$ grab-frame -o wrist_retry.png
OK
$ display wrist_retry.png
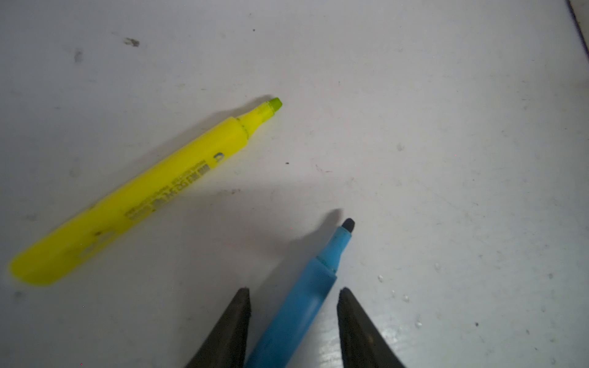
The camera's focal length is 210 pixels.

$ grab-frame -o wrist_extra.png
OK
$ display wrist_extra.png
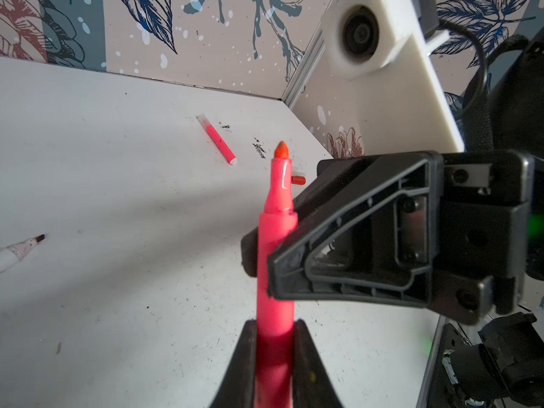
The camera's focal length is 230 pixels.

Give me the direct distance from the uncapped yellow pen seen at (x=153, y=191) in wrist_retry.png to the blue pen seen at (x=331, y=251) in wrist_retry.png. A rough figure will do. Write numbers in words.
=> three inches
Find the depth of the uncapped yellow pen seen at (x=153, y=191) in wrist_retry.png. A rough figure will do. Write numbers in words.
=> three inches
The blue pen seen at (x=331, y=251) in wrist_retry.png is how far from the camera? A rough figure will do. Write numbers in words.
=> four inches
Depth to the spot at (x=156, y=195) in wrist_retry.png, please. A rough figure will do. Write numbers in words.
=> three inches
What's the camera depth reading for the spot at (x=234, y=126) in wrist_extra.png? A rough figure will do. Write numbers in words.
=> twenty-one inches
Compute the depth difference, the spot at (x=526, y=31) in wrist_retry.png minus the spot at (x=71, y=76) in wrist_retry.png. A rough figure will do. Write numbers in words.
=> three inches
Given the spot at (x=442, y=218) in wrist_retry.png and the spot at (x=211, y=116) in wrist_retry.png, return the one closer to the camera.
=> the spot at (x=211, y=116) in wrist_retry.png
